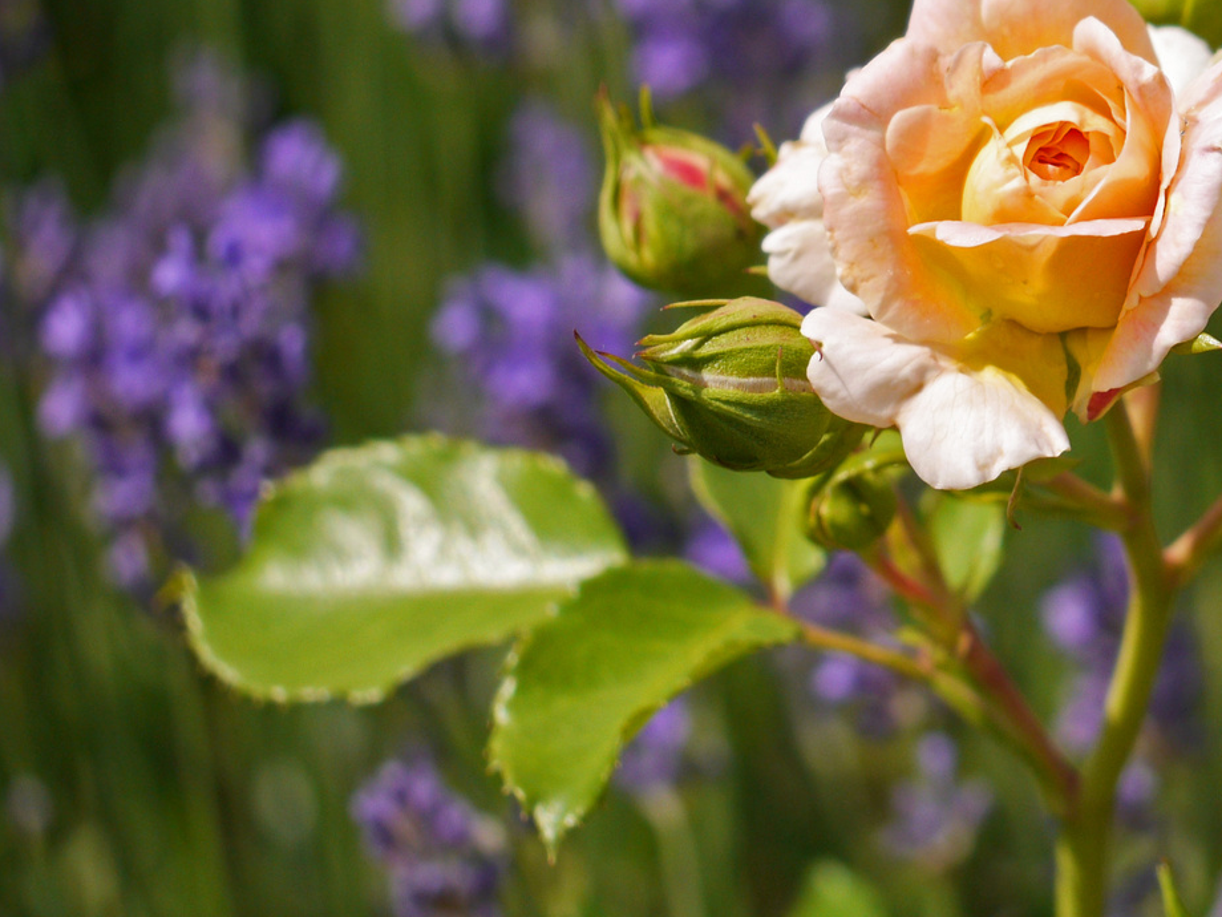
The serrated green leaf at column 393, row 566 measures 0.029 meters across.
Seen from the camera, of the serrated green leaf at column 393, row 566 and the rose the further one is the serrated green leaf.
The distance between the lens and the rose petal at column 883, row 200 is 0.264 meters.
